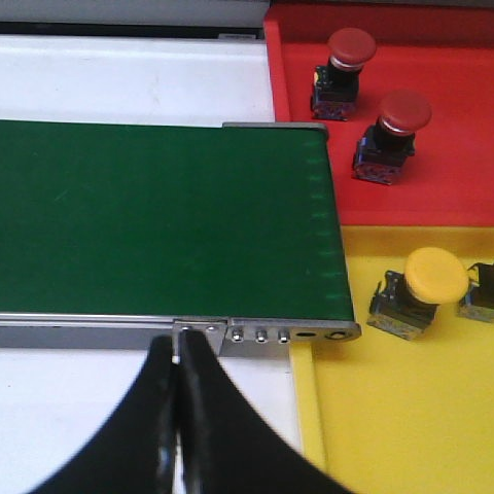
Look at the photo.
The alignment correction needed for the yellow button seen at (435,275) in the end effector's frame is 0.154 m right and 0.057 m down.
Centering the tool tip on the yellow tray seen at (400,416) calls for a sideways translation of 0.147 m right.
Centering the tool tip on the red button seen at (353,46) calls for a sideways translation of 0.140 m right.
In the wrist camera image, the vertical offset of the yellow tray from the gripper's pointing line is 0.159 m down.
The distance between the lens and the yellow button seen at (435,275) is 0.303 m.
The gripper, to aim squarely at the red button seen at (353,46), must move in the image up.
